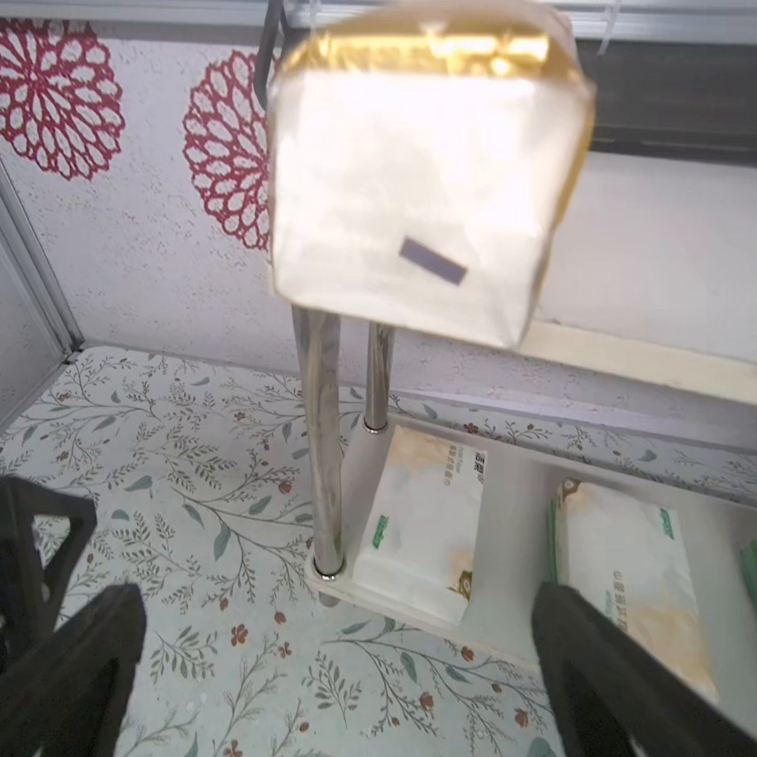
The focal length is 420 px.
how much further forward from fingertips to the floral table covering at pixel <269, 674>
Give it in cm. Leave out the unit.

16.2

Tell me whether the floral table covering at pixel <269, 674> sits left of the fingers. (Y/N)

Y.

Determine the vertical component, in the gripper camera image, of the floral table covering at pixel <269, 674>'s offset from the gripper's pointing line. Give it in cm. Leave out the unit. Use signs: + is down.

30.6

